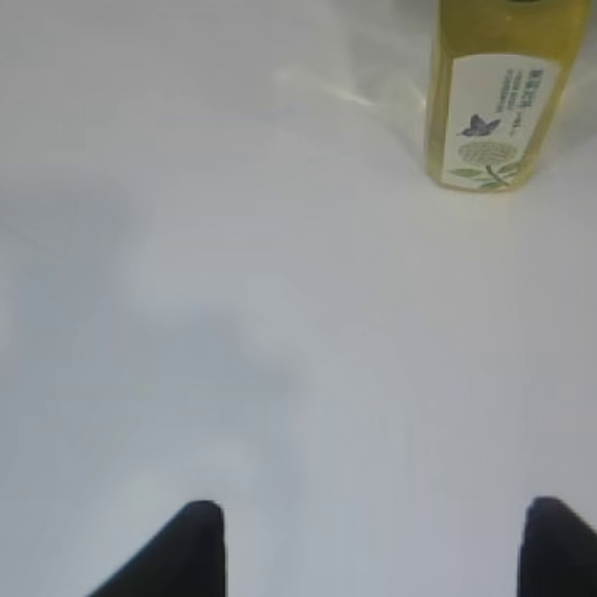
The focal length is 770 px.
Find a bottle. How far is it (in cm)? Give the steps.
Location: (502, 96)
Endpoints: (430, 87), (559, 98)
Size in the image = √((559 − 430)² + (98 − 87)²) = 129 px
Physical size ≈ 5.7 cm
Distance = focal length × physical size / size in the image = 770 × 5.7 / 129 = 34.0 cm
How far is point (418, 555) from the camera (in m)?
0.386
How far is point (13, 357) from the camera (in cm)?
41.9
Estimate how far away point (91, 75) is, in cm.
45.8
